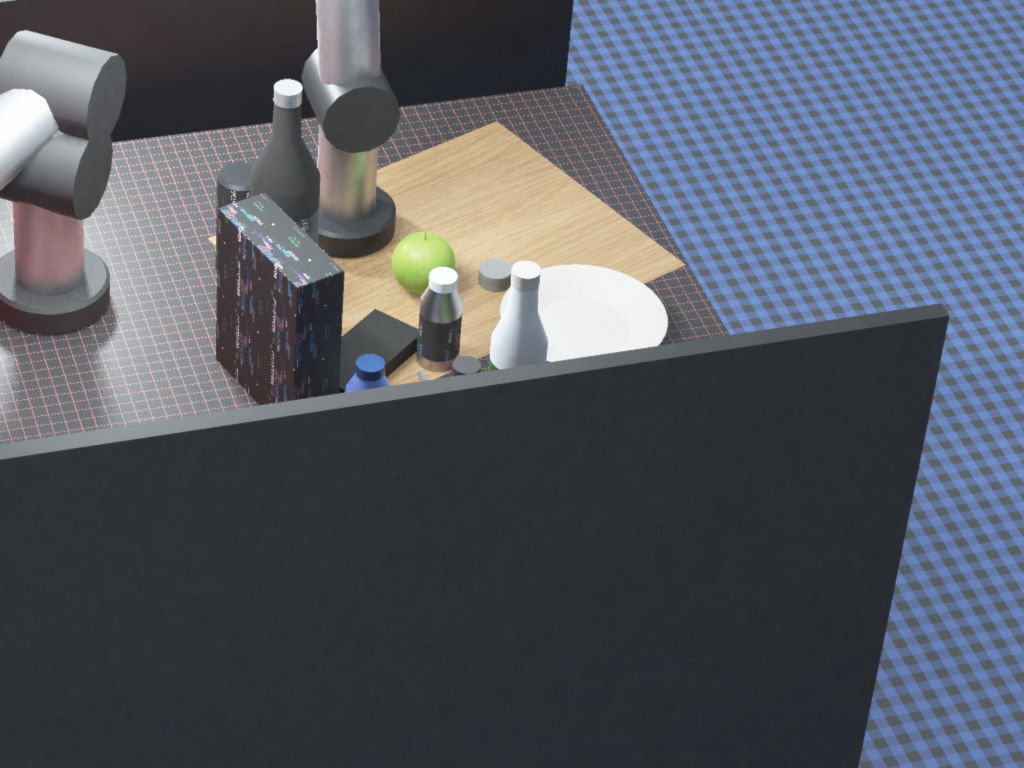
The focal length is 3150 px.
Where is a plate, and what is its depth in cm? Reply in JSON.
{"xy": [596, 312], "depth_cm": 357.5}
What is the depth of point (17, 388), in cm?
340.6
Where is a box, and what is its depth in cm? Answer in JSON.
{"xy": [276, 305], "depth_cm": 329.6}
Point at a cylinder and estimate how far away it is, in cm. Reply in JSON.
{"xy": [495, 274], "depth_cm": 359.0}
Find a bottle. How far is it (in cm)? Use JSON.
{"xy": [439, 322], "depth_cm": 343.3}
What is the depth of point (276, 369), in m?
3.346
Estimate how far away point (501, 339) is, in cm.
329.0
